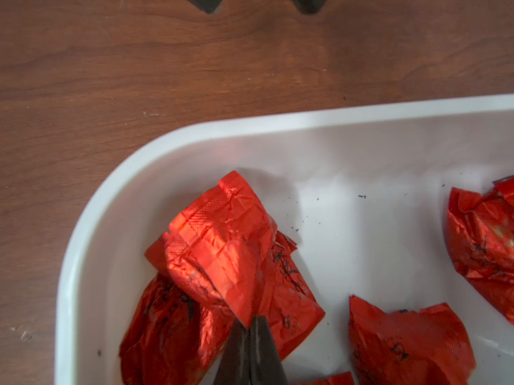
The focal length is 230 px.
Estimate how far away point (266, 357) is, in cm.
7.1
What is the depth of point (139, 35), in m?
0.137
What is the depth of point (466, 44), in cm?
15.6
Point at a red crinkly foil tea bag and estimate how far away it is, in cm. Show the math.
Pixel: (413, 355)
Endpoints: (353, 353), (473, 353)
Size in the image = 473 - 353 = 120 px
True size ~ 5.8 cm
Distance = focal length * true size / size in the image = 230 * 5.8 / 120 = 11.1 cm
